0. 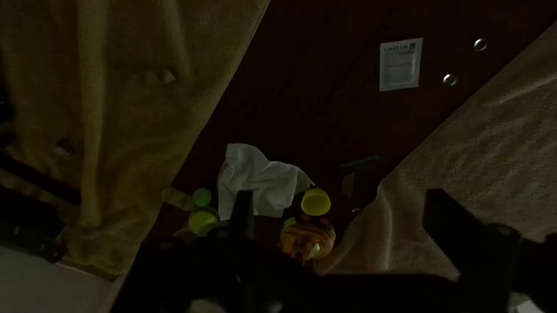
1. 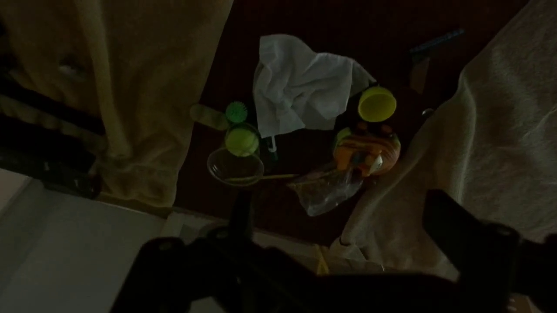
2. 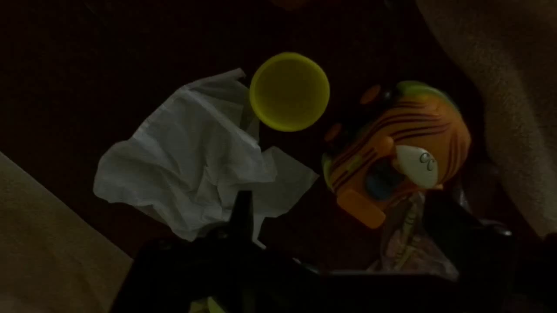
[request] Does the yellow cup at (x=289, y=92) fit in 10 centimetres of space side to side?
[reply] yep
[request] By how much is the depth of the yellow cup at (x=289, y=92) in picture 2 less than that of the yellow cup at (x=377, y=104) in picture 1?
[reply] 26.3 centimetres
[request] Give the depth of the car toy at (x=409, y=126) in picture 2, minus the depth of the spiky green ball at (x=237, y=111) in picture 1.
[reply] -31.7 centimetres
